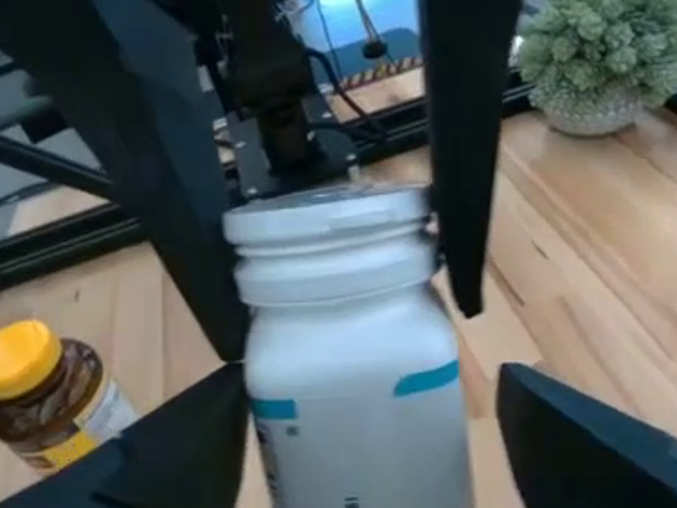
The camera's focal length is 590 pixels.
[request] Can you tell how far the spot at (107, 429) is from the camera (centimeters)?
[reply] ~34.6 cm
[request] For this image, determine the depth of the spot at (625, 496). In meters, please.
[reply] ~0.068 m
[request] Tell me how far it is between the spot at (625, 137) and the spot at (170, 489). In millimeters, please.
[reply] ~599 mm
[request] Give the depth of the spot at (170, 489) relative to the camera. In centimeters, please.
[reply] ~6.5 cm
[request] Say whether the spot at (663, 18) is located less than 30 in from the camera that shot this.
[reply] yes
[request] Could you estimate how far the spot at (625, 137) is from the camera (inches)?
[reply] ~22.4 in
